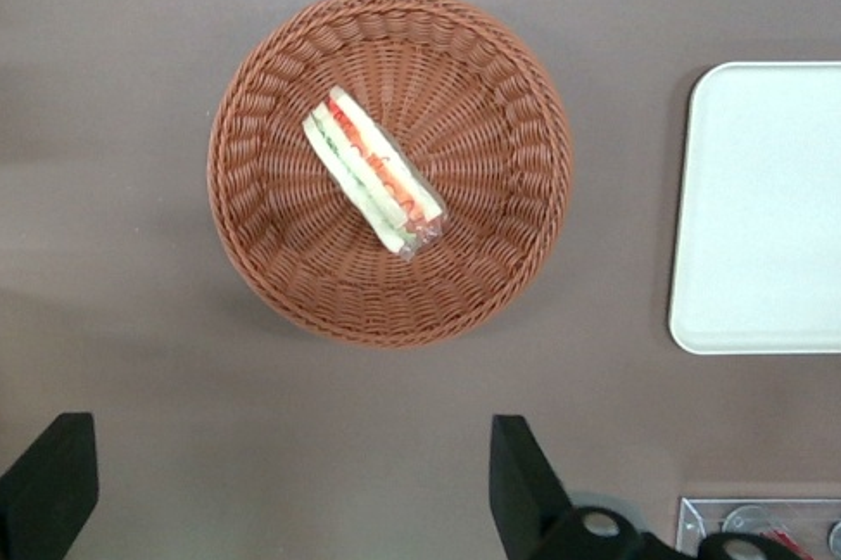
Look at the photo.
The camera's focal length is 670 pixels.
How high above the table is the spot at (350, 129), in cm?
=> It's 6.2 centimeters up.
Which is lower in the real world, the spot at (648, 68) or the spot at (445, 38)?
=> The spot at (648, 68) is lower.
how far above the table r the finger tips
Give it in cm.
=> I'd estimate 43.8 centimeters.
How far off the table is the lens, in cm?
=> It's 58.6 centimeters up.
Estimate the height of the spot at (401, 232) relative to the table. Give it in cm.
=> It's 12.4 centimeters up.
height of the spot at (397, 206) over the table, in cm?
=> Its height is 11.5 centimeters.
